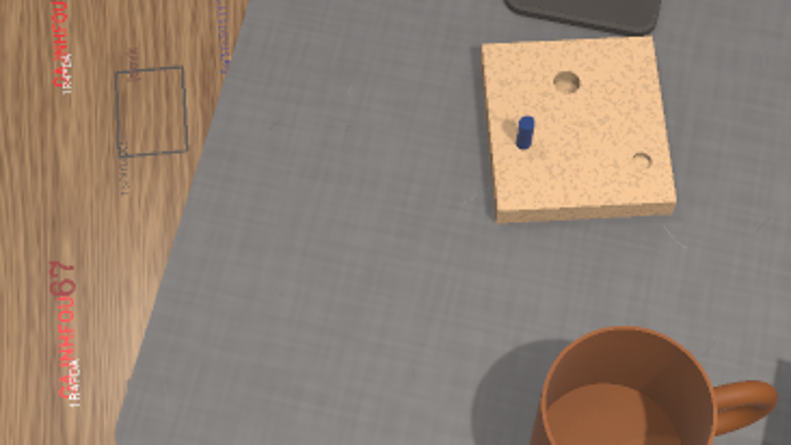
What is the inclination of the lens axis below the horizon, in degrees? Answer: 65
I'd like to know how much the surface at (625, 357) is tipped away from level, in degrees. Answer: 90
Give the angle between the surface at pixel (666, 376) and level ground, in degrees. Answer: 89
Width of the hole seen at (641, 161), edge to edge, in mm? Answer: 9
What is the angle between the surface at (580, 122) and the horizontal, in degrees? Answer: 0
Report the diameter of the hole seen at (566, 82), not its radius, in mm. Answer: 13
